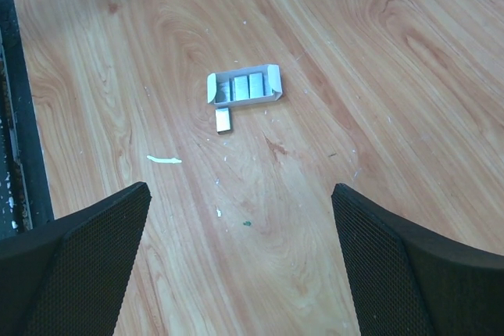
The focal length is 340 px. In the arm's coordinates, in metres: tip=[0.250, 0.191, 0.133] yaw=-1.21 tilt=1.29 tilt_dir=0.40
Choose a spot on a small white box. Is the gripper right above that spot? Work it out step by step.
Small white box: pixel (218, 78)
Spot straight below the gripper: (268, 235)
Gap right in the picture ≈ -0.042 m
Gap up in the picture ≈ 0.138 m
Picture right, in the arm's axes = (cos(yaw), sin(yaw)) = (cos(-1.21), sin(-1.21)) = (0.353, -0.936)
Picture up, in the arm's axes = (-sin(yaw), cos(yaw)) = (0.936, 0.353)
Move = gap right × picture right + gap up × picture up = -0.042 × (0.353, -0.936) + 0.138 × (0.936, 0.353) = (0.114, 0.088) m
Target = tip + move = (0.250, 0.191) + (0.114, 0.088) = (0.364, 0.279) m
Distance to move = √(0.114² + 0.088²) = 0.144 m
Lined up (within 0.02 m)? 0.144 ≥ 0.02, so no
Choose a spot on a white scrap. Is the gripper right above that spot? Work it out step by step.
White scrap: pixel (172, 160)
Spot straight below the gripper: (268, 235)
Gap right in the picture ≈ -0.085 m
Gap up in the picture ≈ 0.067 m
Picture right, in the arm's axes = (cos(yaw), sin(yaw)) = (cos(-1.21), sin(-1.21)) = (0.353, -0.936)
Picture up, in the arm's axes = (-sin(yaw), cos(yaw)) = (0.936, 0.353)
Move = gap right × picture right + gap up × picture up = -0.085 × (0.353, -0.936) + 0.067 × (0.936, 0.353) = (0.033, 0.103) m
Target = tip + move = (0.250, 0.191) + (0.033, 0.103) = (0.283, 0.294) m
Distance to move = √(0.033² + 0.103²) = 0.108 m
Lined up (within 0.02 m)? 0.108 ≥ 0.02, so no
